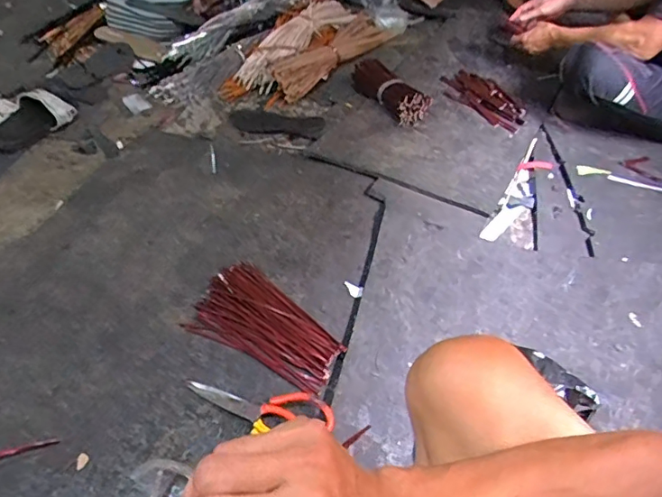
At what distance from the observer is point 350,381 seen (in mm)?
808

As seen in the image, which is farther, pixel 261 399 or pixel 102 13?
pixel 102 13

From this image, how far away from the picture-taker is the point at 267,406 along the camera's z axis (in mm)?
771

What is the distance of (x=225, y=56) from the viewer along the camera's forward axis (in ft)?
5.034

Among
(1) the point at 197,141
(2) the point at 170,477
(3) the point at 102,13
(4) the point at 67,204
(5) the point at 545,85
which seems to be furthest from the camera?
(3) the point at 102,13

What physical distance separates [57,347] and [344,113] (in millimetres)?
849

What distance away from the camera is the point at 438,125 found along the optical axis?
127.2 cm

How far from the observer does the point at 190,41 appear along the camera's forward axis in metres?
1.569

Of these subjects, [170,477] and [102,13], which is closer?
[170,477]

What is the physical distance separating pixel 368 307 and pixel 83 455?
0.490 meters

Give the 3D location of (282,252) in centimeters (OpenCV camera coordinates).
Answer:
(-9.2, 0.7, 97.9)

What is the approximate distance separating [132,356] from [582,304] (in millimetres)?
788

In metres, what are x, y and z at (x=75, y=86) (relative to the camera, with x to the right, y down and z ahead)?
(-0.708, -0.450, 1.430)

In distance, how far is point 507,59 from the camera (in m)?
1.458

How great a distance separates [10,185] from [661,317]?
1325mm

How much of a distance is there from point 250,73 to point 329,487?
4.549ft

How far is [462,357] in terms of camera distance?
1.312 ft

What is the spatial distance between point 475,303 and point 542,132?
56.3 centimetres

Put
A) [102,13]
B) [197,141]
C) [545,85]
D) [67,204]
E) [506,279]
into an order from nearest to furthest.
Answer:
[506,279] → [67,204] → [197,141] → [545,85] → [102,13]

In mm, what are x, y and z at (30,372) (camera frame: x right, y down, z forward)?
(-468, 193, 803)

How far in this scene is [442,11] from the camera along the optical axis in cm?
182.2

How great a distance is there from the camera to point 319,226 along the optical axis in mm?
1038

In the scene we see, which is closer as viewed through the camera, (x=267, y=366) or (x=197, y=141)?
(x=267, y=366)
